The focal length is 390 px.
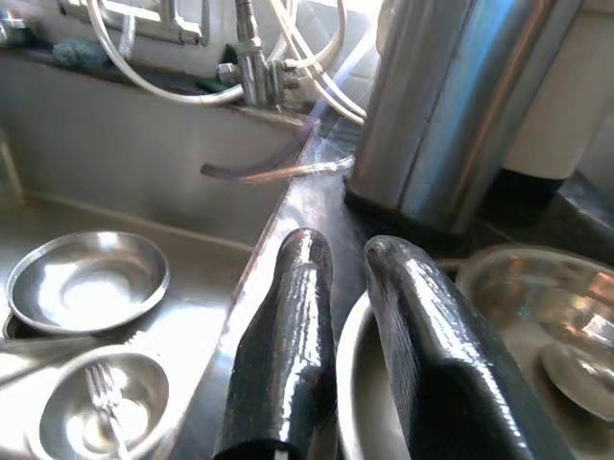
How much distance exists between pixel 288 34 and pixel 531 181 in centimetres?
30.2

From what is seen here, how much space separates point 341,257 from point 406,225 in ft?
0.235

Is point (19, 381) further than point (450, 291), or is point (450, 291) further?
point (19, 381)

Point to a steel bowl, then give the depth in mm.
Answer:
(349, 382), 146 mm

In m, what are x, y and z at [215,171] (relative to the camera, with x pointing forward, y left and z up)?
(0.548, 0.131, 0.076)

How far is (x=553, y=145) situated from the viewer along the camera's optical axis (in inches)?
14.25

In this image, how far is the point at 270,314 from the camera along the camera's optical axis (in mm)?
66

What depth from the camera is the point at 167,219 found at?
0.615 m

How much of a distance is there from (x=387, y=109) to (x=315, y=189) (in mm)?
95

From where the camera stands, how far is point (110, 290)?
0.509 metres

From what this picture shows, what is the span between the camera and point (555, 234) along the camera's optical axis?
34.6 centimetres

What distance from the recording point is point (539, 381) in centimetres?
19.7

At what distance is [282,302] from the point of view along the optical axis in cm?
6.8

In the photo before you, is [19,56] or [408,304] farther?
[19,56]

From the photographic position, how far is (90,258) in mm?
540

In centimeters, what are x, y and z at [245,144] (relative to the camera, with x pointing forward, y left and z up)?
(51.8, 8.4, 10.8)

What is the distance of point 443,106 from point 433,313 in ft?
0.755

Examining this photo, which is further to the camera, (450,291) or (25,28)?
(25,28)
